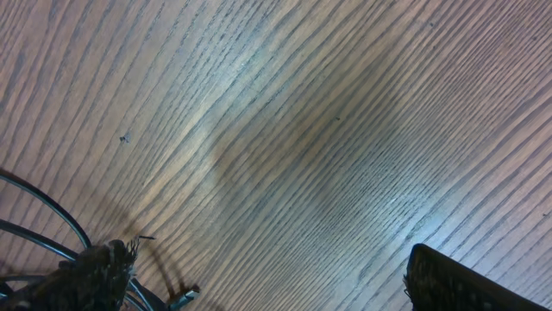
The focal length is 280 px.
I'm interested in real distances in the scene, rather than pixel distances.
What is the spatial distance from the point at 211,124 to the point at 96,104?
0.268 feet

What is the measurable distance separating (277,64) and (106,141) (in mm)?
131

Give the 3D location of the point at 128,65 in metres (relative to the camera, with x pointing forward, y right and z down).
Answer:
(0.185, -0.096, -0.059)

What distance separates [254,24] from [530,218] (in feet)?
0.756

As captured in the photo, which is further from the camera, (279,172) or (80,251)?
(80,251)

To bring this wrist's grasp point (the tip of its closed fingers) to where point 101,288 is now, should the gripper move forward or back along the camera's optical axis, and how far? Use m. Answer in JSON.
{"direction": "back", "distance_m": 0.020}

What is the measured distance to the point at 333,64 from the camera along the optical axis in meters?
0.179

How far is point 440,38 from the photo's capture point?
0.172m

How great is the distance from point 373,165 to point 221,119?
10.8 cm

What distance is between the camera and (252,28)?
176 mm

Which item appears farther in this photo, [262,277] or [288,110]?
[262,277]

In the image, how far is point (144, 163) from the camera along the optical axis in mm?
199

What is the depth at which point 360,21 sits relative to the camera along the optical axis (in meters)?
0.172

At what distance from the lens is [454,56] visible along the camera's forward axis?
6.84 inches

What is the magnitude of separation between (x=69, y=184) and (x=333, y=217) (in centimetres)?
19.6

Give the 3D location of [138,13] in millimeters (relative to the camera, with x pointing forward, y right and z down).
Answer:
(178, -87, -90)

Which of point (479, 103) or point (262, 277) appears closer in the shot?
point (479, 103)

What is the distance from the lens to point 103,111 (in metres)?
0.193

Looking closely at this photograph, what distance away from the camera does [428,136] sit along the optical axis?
185 millimetres

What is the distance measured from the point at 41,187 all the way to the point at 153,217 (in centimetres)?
8.7

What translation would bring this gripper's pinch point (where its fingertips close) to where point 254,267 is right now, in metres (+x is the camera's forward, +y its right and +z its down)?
(0.118, -0.015, 0.051)

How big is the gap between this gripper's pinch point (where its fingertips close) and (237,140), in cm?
11.0

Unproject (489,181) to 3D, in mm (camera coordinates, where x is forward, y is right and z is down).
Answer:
(190, 148, 19)

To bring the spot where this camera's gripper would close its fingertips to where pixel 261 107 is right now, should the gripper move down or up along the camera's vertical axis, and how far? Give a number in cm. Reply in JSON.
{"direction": "up", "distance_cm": 6.6}

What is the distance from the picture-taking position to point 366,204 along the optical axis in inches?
7.78
